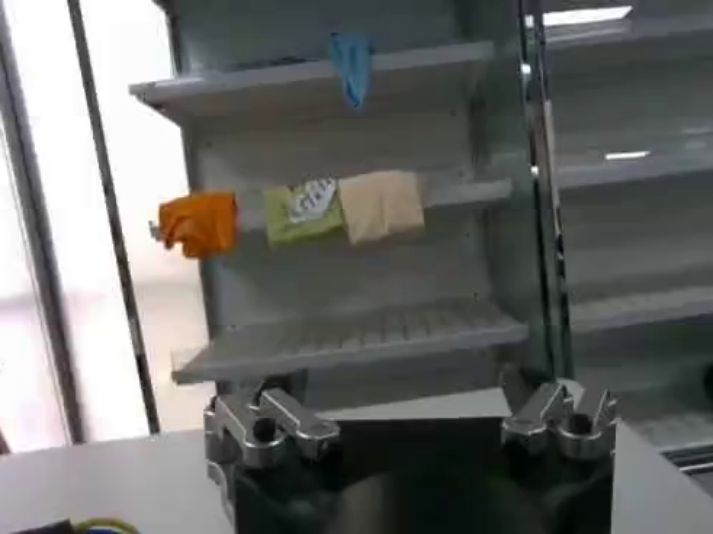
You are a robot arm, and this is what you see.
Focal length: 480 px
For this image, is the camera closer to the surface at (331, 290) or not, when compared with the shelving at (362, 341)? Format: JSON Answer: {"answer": false}
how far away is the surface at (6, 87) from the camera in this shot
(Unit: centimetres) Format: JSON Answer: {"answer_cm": 183.5}
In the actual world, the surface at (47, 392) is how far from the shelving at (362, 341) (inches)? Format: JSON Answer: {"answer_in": 56.6}
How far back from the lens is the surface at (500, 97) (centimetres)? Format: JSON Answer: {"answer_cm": 120.3}
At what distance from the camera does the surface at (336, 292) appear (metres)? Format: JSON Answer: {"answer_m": 1.572}
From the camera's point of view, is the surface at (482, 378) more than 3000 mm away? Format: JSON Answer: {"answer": false}
